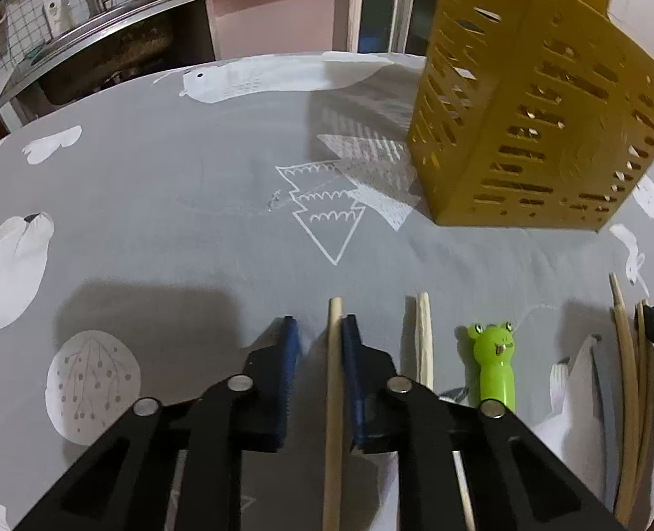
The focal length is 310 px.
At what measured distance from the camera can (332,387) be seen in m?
0.11

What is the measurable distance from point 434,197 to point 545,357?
0.335 feet

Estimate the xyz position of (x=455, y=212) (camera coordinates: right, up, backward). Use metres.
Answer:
(0.065, 0.026, -0.145)

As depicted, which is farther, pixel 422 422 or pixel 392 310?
pixel 392 310

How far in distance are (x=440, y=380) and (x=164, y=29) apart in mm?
1004

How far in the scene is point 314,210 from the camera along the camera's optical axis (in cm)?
15.1

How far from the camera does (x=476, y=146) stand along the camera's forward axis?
0.363 ft

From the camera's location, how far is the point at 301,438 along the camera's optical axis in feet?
0.34

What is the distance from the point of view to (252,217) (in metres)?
0.15

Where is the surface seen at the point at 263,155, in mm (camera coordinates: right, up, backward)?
(-36, 64, -168)

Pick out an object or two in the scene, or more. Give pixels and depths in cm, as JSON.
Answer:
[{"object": "slotted yellow plastic holder", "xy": [538, 118], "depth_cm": 9.3}, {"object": "grey printed cloth", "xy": [168, 213], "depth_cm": 14.7}]

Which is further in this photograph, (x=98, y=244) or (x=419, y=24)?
(x=419, y=24)

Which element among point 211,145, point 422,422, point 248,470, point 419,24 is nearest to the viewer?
point 422,422

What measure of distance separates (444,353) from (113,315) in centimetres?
15.1

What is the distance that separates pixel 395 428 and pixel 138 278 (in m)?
0.13

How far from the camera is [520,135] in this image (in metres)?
0.10

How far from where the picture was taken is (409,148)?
0.18 m

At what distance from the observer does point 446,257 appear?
144 millimetres
